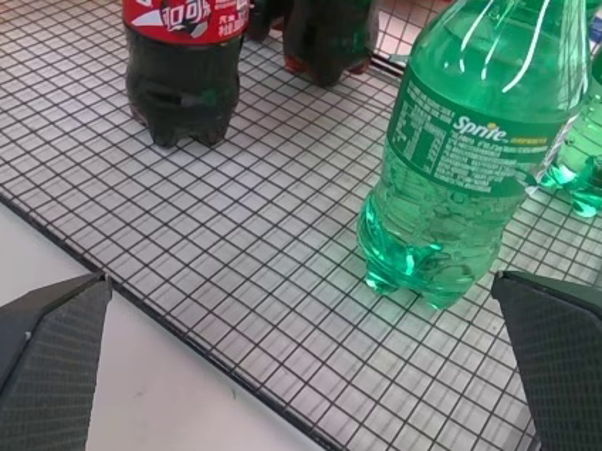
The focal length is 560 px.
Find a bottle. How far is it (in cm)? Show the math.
Pixel: (493, 87)
Edge pixels: (405, 76), (566, 126)
Apparent span = sqrt((566 - 405)**2 + (126 - 76)**2) = 169 px
Real span ~ 5.7 cm
Depth = focal length * real span / apparent span = 560 * 5.7 / 169 = 18.9 cm
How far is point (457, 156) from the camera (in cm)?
19.6
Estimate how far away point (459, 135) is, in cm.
19.1
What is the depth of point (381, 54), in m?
0.405
